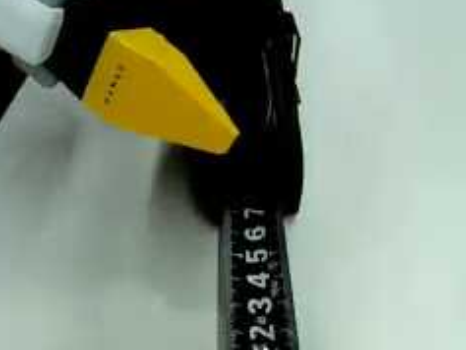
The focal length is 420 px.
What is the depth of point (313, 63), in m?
0.260
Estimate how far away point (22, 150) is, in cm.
23.9
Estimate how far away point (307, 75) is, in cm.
25.2
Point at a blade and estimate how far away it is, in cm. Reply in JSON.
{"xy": [256, 297], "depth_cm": 12.6}
